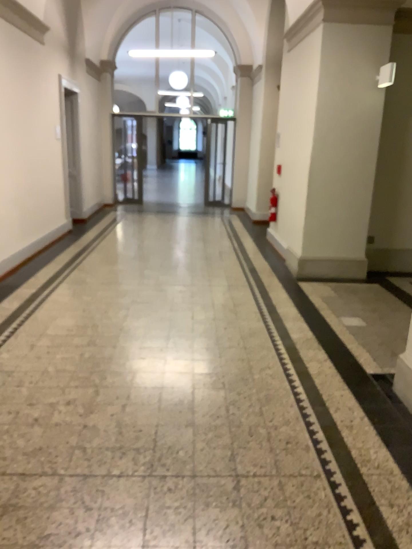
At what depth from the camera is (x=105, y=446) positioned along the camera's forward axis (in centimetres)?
237

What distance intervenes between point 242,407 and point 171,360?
2.48 feet

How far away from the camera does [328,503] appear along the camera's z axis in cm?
202

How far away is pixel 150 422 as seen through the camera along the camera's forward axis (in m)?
2.58

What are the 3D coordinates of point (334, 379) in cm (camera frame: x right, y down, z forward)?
(88, 75, 311)

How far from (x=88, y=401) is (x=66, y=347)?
0.81m

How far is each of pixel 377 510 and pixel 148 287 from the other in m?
3.34

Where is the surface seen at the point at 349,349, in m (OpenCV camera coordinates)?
(1.11, 0.63, 3.55)

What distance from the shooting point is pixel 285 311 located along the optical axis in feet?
14.3

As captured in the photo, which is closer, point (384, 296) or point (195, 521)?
point (195, 521)

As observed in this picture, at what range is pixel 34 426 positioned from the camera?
251 centimetres

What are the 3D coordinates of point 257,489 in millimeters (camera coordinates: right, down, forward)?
(239, 1009, 2104)

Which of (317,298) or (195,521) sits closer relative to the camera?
(195,521)

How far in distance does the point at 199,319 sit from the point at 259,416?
1.53 m

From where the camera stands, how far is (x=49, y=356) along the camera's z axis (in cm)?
333

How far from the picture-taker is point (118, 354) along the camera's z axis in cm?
340

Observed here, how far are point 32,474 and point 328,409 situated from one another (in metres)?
1.66

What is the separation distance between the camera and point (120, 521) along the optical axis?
6.24 ft

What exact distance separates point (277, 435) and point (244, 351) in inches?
41.0

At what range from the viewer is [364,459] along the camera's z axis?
7.60 ft
